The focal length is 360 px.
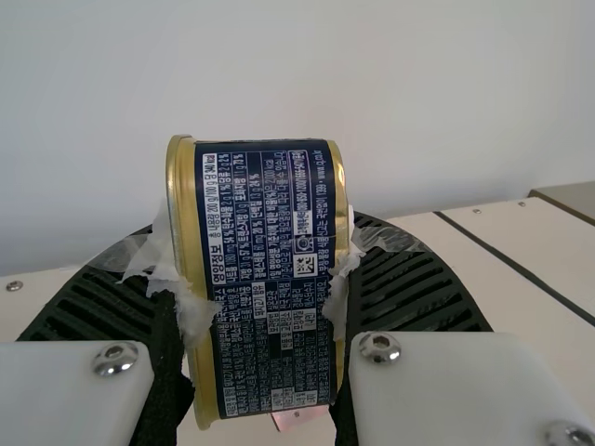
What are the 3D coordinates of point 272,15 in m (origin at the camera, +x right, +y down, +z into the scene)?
(-0.028, -0.225, 0.402)

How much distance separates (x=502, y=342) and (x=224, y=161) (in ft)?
0.247

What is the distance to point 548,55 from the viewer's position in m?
0.566

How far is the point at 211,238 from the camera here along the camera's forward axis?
96mm

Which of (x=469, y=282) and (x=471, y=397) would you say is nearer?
(x=471, y=397)

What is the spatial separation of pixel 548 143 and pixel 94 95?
0.770 meters

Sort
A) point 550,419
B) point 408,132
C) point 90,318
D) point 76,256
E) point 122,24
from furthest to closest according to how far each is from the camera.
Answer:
point 408,132
point 76,256
point 122,24
point 90,318
point 550,419

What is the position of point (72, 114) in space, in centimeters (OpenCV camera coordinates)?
(-22.5, -10.2, 35.9)

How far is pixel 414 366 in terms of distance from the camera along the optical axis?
6.4 centimetres

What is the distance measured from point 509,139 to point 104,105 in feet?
2.107

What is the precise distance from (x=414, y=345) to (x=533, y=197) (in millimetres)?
795

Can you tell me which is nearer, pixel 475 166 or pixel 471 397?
pixel 471 397

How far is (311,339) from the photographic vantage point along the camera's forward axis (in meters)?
0.107

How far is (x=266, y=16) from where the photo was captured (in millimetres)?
400

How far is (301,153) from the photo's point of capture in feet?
0.326

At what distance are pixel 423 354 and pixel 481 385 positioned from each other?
0.010 metres

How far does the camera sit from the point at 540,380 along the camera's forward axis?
0.062m

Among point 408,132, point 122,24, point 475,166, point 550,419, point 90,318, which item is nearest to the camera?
point 550,419

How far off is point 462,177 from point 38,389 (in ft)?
2.302

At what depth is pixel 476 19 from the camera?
0.492 m

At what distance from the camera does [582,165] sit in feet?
2.574

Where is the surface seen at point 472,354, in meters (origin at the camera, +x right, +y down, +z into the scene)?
(0.032, 0.025, 0.066)

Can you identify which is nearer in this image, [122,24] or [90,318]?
[90,318]
